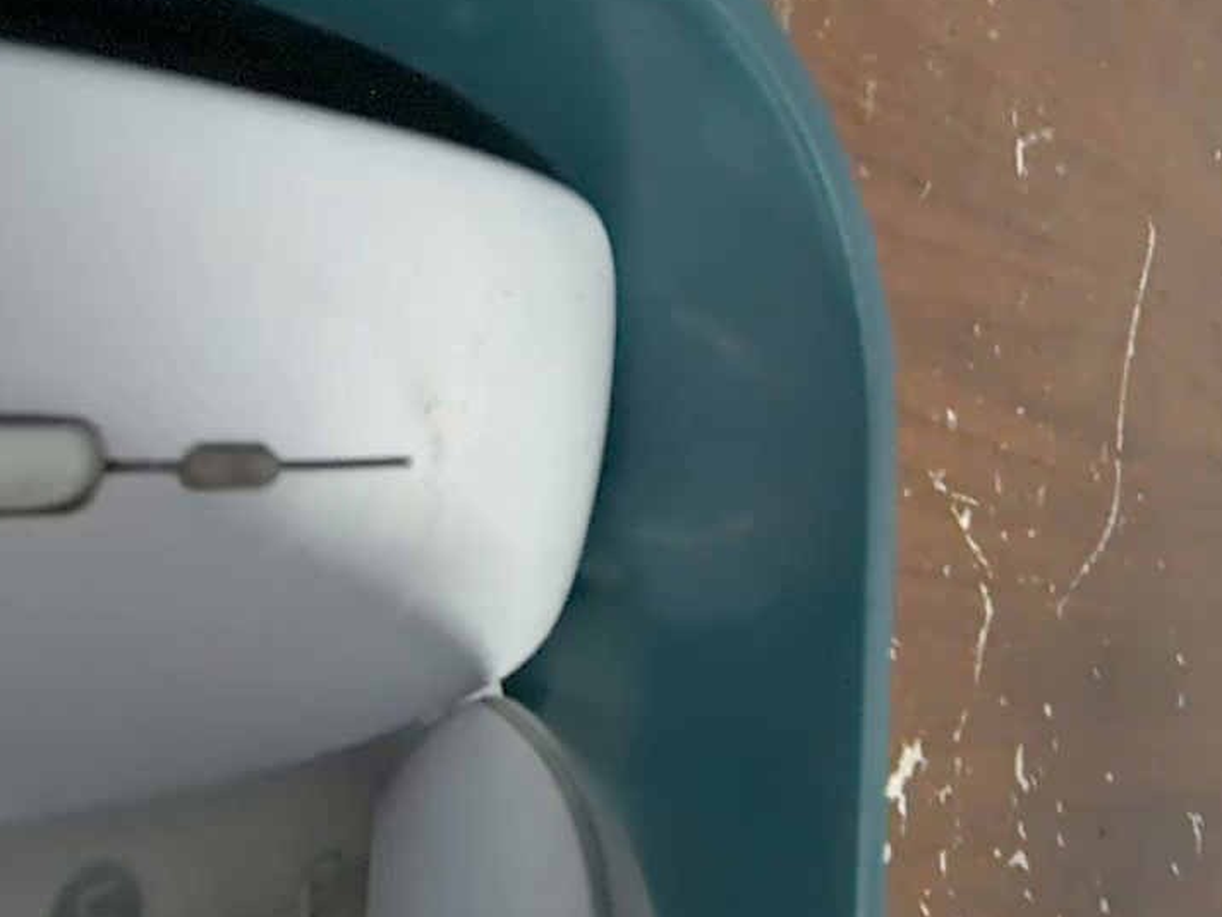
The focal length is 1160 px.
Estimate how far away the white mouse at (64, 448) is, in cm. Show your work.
Real span ≈ 5.4 cm
Edge pixels: (64, 55), (64, 807)
Span in the image = 807 − 55 = 752 px
Depth = focal length × real span ÷ span in the image = 1160 × 5.4 ÷ 752 = 8.3 cm
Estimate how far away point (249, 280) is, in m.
0.094
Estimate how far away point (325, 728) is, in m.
0.106
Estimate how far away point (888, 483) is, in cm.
13.2
